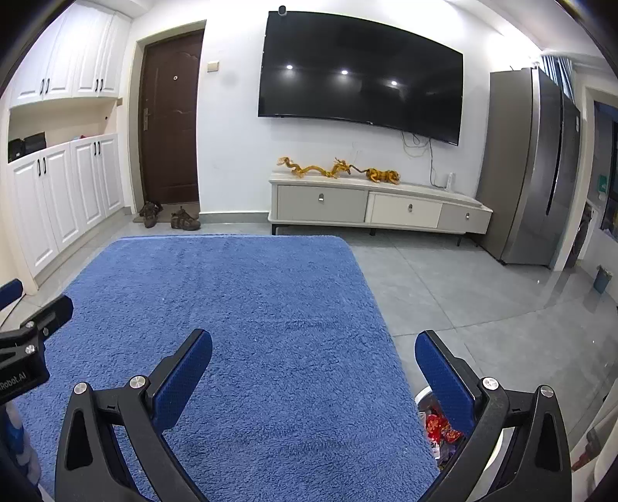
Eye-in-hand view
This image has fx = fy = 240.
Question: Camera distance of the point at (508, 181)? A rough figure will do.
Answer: Along the camera's viewing axis, the point at (508, 181) is 1.4 m out.

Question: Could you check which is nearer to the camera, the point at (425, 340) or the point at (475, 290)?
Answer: Between the point at (475, 290) and the point at (425, 340), the nearer to the camera turns out to be the point at (425, 340).

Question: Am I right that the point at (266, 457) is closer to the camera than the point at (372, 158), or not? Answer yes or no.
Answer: Yes.

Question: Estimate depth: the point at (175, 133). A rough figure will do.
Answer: The camera depth at the point at (175, 133) is 1.9 m.

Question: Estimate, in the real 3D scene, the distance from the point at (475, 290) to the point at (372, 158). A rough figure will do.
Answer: The distance separating the point at (475, 290) and the point at (372, 158) is roughly 1.2 m.

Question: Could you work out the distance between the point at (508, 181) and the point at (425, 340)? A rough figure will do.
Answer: The distance separating the point at (508, 181) and the point at (425, 340) is roughly 2.1 m.

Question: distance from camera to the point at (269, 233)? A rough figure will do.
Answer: From the viewpoint of this photo, the point at (269, 233) is 1.7 m away.

